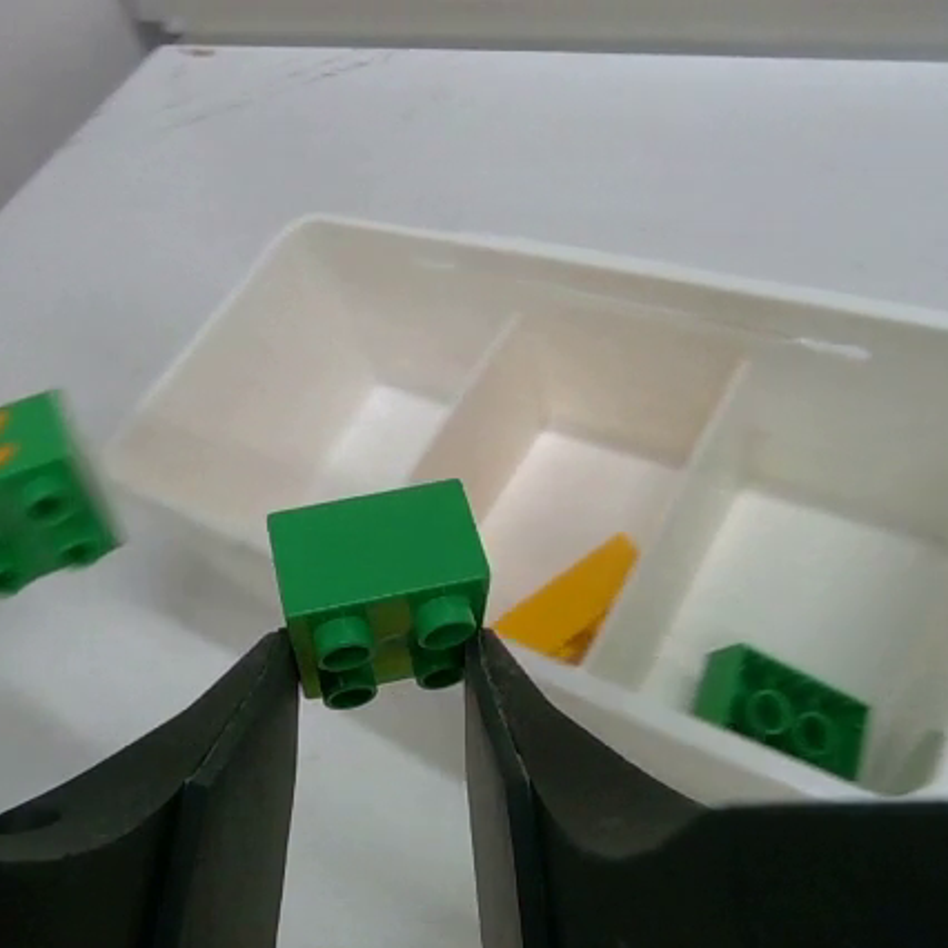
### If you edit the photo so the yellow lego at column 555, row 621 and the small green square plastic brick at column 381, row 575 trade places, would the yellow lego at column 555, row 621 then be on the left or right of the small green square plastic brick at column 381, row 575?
left

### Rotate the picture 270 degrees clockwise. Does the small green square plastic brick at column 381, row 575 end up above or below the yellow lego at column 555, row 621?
below

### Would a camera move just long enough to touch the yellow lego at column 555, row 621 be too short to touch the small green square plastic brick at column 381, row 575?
no

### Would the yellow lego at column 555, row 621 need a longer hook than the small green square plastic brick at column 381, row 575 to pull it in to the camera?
yes

